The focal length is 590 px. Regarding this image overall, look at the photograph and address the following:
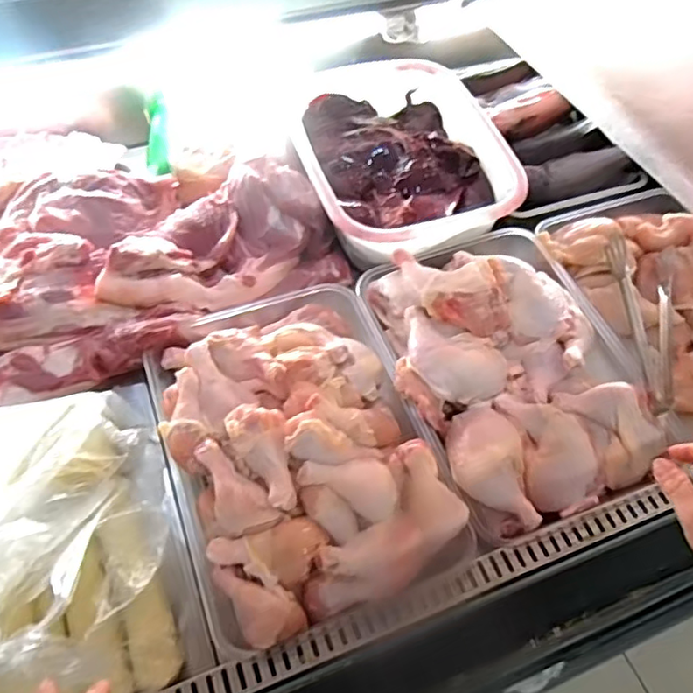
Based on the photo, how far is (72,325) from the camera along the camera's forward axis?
811mm

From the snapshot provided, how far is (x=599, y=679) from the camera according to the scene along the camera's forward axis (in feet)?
3.943

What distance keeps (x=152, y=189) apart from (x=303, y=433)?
53.1cm

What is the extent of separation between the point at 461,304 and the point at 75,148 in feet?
2.224

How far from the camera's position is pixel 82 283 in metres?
0.812

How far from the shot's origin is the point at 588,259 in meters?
0.893

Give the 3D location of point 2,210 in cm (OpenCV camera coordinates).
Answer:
(-51.3, -20.3, 88.0)

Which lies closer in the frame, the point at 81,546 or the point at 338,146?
the point at 81,546

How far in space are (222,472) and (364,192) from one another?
511 millimetres

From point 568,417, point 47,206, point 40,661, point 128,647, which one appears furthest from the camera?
point 47,206

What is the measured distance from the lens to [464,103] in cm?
99.4

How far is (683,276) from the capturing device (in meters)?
0.886

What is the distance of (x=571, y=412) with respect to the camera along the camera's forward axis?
73.5 centimetres

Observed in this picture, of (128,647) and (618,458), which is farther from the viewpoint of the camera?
(618,458)

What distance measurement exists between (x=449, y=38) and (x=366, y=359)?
0.614 metres

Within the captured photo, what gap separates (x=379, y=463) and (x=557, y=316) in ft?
1.054

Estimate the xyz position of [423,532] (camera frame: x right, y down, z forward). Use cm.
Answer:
(8.2, 20.0, 63.6)

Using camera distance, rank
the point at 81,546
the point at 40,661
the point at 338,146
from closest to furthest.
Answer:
the point at 40,661 → the point at 81,546 → the point at 338,146

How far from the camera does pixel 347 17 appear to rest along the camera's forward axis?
3.631 ft

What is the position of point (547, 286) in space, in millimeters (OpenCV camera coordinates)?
(277, -83, 816)

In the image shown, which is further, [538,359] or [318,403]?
[538,359]

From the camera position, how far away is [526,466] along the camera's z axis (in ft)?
2.350

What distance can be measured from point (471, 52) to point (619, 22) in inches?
10.70
